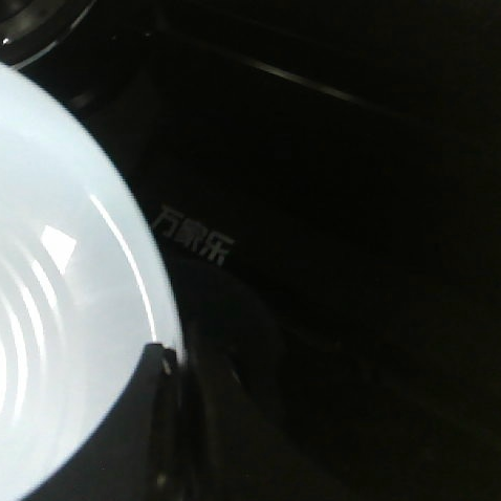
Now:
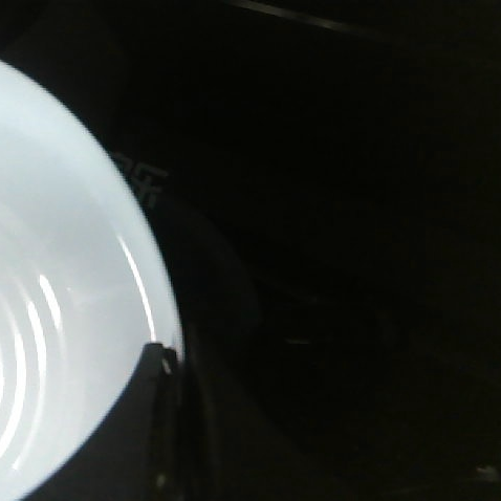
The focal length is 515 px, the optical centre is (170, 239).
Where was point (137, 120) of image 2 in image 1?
[208, 194]
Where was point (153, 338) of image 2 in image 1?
moved
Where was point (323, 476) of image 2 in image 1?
on the gripper
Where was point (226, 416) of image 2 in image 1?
on the gripper
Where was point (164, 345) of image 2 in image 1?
on the gripper
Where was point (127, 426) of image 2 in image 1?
on the gripper
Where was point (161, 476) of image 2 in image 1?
on the gripper
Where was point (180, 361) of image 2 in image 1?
on the gripper
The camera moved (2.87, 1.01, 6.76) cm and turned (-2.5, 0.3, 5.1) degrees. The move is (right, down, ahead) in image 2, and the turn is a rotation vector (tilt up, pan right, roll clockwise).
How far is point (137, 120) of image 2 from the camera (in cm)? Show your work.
In image 1: (208, 194)
Lens distortion: small
Without the rotation = (208, 194) rotated by (2.5, -0.3, -5.1) degrees = (200, 168)
Disparity in x = 200 - 137 = 63 px
Pixels from centre = 200 - 170 = 30 px
Depth = (focal length · move right - pixels from centre · move ahead) / disparity = (515 · 2.87 - 30 · 6.76) / 63 = (1478.05 - 202.8) / 63 = 1275.25 / 63 = 20.2 cm
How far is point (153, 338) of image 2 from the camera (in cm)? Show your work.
In image 1: it moved, so can't triangulate
Depth by eye ≈ 12.2 cm
